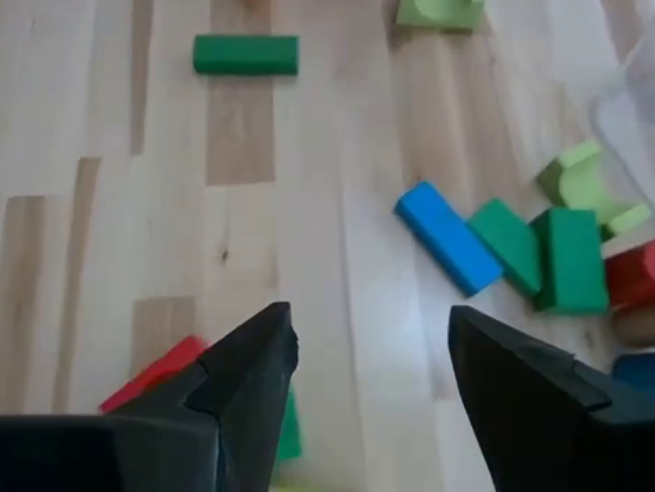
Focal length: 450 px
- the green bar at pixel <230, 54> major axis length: 73 mm.
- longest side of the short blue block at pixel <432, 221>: 75 mm.
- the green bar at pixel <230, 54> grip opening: 26 mm.
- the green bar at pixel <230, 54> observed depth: 313 mm.
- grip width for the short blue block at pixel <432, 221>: 27 mm.
